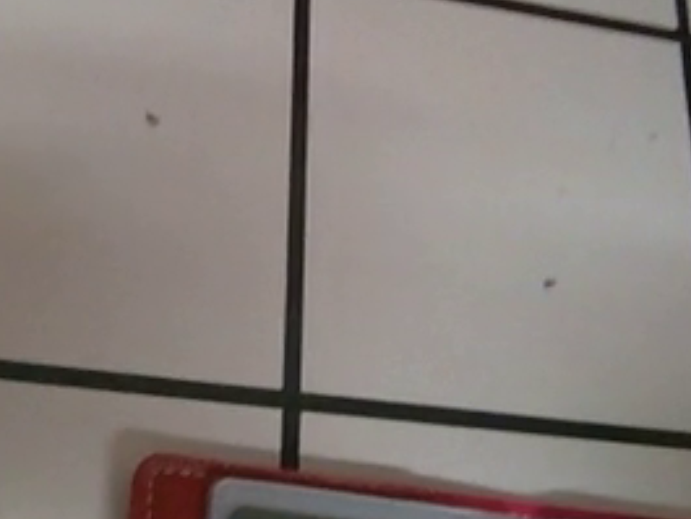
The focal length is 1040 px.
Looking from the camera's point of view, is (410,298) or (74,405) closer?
(74,405)

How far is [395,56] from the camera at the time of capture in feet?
0.785

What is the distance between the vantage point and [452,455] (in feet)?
0.709

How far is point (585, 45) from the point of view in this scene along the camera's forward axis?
0.260m

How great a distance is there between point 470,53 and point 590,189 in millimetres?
41

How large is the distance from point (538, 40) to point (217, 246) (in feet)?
0.321

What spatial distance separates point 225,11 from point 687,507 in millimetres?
144

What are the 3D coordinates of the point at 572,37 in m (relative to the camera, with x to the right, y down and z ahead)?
(0.054, -0.054, 0.259)

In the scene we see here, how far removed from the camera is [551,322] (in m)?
0.234

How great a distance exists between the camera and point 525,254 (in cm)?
23.6

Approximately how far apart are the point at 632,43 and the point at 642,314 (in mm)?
69

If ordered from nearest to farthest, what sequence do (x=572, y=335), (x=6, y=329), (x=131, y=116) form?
(x=6, y=329) < (x=131, y=116) < (x=572, y=335)

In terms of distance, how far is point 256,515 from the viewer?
188mm

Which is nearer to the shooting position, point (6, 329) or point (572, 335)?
point (6, 329)

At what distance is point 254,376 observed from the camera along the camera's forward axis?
0.674 feet

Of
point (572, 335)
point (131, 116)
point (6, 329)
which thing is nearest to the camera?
point (6, 329)

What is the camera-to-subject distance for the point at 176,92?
217 millimetres

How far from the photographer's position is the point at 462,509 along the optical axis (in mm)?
204

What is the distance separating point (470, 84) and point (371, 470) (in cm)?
9.2

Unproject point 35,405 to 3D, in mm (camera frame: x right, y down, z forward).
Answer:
(-58, 28, 188)

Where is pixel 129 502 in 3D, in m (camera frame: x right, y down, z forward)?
(-0.040, 0.045, 0.189)

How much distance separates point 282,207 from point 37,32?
64mm
